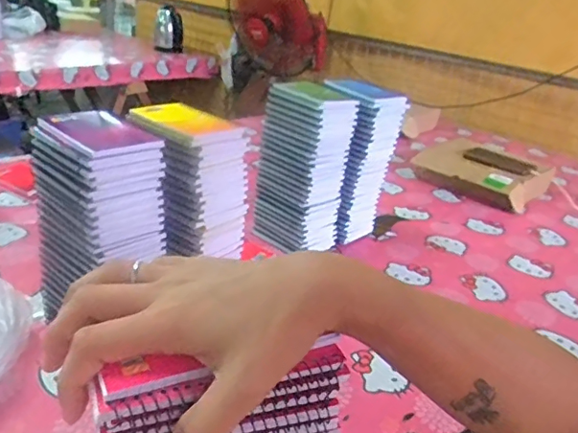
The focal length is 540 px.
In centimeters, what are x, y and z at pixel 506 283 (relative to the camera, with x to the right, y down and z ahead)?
(40.1, 12.3, 98.9)

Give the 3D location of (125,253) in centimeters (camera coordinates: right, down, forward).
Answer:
(-18.8, 4.2, 61.6)

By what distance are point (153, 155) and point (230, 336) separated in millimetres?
361

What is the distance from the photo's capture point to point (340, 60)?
2.294 metres

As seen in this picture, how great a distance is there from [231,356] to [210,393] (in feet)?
0.063

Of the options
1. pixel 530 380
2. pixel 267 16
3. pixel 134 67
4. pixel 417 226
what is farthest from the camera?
pixel 134 67

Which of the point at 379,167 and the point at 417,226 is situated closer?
the point at 379,167

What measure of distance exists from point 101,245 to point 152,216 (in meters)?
0.069

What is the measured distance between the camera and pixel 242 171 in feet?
2.291

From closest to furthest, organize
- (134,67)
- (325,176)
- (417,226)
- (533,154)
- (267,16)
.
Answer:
(325,176), (417,226), (533,154), (267,16), (134,67)

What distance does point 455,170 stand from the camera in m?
1.408

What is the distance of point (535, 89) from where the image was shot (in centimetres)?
199.8

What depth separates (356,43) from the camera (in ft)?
7.663

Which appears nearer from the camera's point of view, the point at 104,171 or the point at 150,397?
the point at 150,397

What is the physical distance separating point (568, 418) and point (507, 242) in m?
0.906

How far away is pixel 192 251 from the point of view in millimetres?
689

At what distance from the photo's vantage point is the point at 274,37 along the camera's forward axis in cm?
236.1

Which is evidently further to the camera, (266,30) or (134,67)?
(134,67)

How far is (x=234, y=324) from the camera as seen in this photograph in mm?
266

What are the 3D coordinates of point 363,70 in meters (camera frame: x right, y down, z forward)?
(0.340, -0.666, 2.446)

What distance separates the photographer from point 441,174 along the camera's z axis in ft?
4.675

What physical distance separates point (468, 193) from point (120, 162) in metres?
1.033

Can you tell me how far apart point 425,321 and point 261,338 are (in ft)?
0.344
